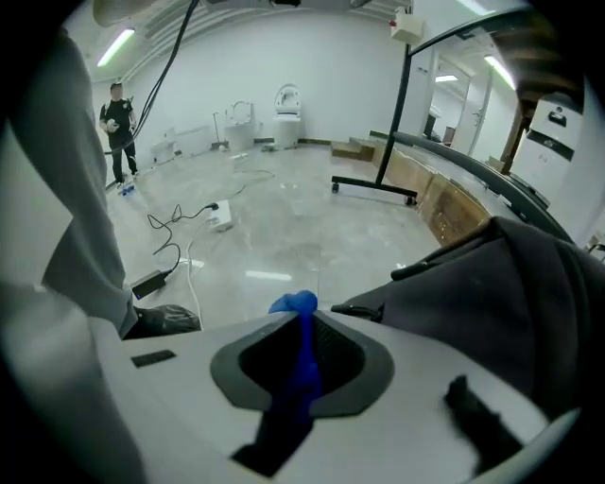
1. What depth does the camera see the point at (341, 326) at? Reply in plain English.
The camera is separated from the point at (341, 326) by 74 mm.
2. What depth would a depth sensor at the camera report for the point at (346, 323)? Reply in plain English.
The estimated depth of the point at (346, 323) from the camera is 77 mm.
3. Distance between the point at (346, 323) and the point at (341, 326) please
Reply in plain English.
Measured point to point, the point at (346, 323) and the point at (341, 326) are 4 mm apart.
